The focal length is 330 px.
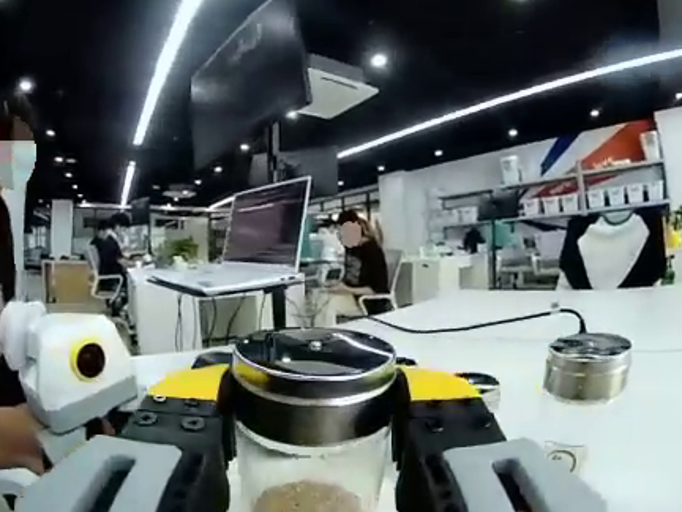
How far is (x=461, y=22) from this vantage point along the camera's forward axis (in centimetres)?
243.7

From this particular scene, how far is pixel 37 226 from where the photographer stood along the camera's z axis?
14.233ft

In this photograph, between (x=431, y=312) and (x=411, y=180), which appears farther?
(x=411, y=180)

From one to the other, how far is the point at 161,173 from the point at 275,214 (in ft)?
19.089

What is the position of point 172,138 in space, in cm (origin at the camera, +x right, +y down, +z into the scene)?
(-262.9, -180.8, 450.9)

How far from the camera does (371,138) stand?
191.01 inches

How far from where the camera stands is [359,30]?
8.709 ft

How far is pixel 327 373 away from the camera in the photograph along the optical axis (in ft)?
0.285

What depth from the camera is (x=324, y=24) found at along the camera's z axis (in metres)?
2.538

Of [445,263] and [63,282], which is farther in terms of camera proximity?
[63,282]

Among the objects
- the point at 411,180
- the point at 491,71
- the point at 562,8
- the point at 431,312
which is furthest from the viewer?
the point at 411,180

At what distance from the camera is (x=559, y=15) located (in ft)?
6.611

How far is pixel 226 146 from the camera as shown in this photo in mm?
871

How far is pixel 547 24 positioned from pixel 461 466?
12.221ft

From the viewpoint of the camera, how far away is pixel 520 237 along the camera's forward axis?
455.2 centimetres

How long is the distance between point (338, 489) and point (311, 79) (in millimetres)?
3237

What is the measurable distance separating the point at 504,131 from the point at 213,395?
227.47 inches

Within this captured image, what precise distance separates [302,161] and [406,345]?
1.714 meters

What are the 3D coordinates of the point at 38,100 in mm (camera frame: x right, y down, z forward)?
(-3907, -1902, 2598)

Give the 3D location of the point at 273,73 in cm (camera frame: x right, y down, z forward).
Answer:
(-15.2, -42.4, 68.2)

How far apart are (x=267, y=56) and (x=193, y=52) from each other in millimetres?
2875

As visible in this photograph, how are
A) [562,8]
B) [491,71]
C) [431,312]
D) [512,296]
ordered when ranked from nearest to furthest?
1. [431,312]
2. [512,296]
3. [562,8]
4. [491,71]

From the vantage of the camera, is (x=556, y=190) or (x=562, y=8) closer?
(x=562, y=8)
